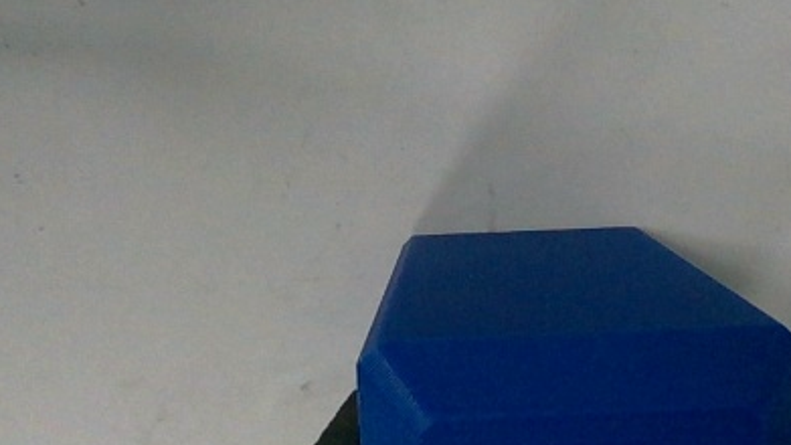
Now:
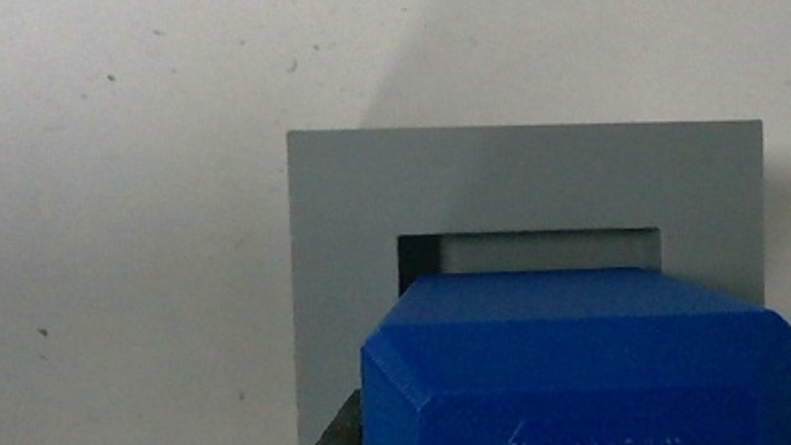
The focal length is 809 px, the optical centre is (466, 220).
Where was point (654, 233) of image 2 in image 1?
out of view
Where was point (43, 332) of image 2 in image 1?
out of view
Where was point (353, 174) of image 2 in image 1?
out of view
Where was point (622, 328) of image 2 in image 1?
on the gripper
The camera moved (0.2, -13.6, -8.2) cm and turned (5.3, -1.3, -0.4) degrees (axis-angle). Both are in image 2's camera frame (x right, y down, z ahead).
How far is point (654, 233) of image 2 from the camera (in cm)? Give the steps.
In image 1: out of view, so can't triangulate
Estimated depth ≈ 15.1 cm
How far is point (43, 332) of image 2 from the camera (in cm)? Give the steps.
In image 1: out of view, so can't triangulate
Estimated depth ≈ 22.2 cm
